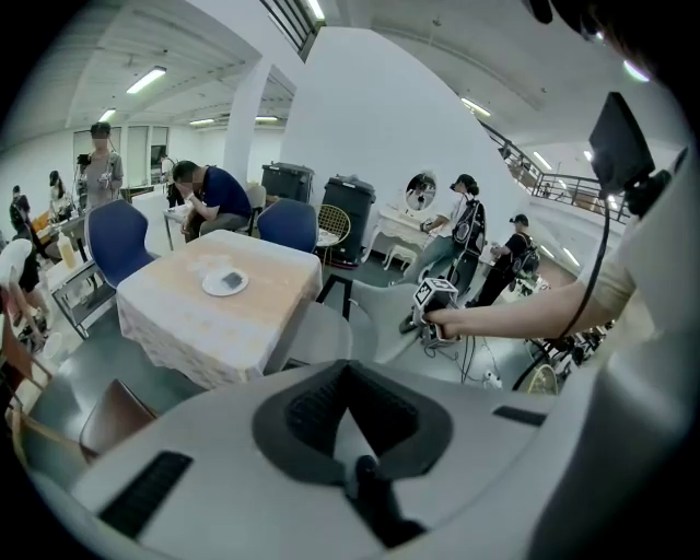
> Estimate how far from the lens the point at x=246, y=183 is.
1735 millimetres
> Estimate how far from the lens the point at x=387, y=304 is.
633 millimetres
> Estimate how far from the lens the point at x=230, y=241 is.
715 millimetres
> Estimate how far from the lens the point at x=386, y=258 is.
2521 millimetres
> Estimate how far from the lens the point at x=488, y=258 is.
2332 millimetres
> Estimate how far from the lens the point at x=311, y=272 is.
696 millimetres
